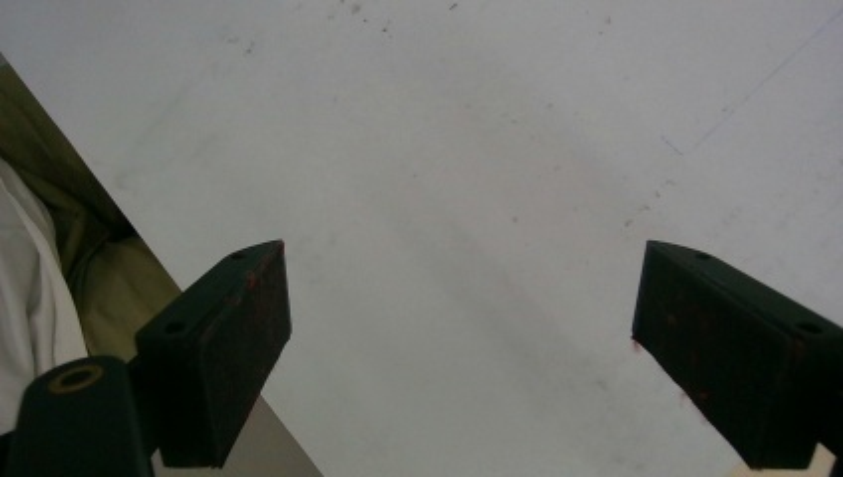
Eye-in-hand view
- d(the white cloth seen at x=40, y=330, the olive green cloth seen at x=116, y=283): 0.07 m
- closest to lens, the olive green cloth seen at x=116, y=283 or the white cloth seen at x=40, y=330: The white cloth
